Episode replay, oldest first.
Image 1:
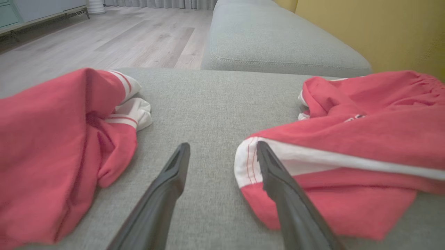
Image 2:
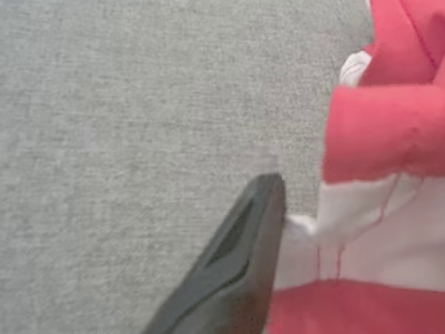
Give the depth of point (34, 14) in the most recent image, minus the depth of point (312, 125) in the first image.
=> 0.064 metres
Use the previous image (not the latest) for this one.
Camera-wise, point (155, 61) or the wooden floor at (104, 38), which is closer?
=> Point (155, 61)
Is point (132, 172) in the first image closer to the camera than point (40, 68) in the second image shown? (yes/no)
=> Yes
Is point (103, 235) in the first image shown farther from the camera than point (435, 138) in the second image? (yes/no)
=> Yes
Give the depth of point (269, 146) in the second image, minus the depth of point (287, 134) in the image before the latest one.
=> 0.034 metres
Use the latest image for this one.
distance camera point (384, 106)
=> About 0.092 metres
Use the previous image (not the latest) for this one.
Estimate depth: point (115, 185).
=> About 0.148 metres
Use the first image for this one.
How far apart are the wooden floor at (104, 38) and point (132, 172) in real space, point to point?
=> About 2.027 metres
